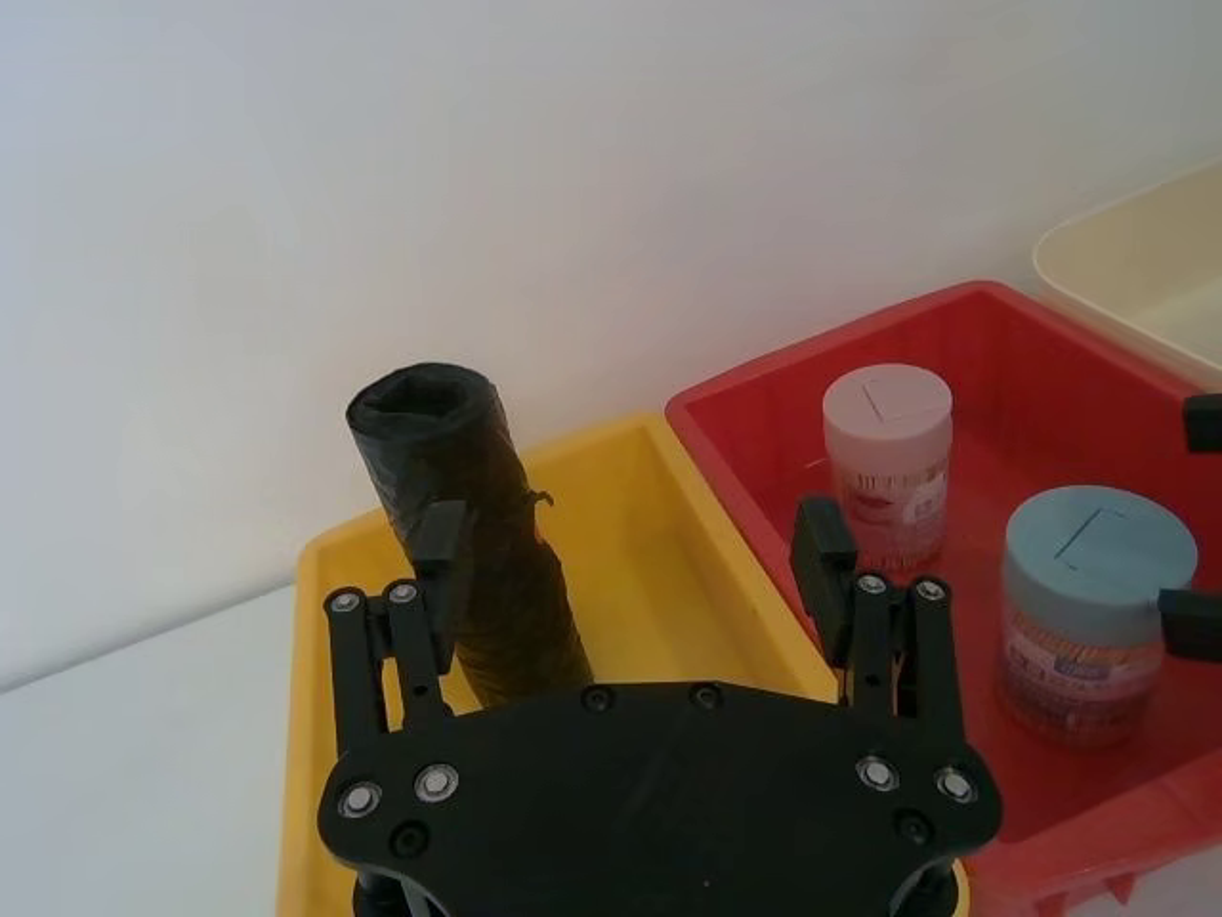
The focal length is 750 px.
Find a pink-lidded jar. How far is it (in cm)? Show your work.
Pixel: (888, 430)
Opposite edges: (833, 466), (948, 466)
Size in pixels = 948 - 833 = 115 px
Physical size ≈ 4.6 cm
Distance from the camera = focal length × physical size / size in pixels = 750 × 4.6 / 115 = 30.0 cm
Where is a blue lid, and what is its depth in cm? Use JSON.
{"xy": [1093, 553], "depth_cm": 22.7}
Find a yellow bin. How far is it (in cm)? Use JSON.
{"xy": [673, 597], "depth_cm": 36.6}
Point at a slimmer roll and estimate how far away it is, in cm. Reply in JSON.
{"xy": [430, 430], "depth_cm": 22.6}
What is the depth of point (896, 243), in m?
0.435
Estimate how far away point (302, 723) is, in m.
0.275
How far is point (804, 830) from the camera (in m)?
0.096
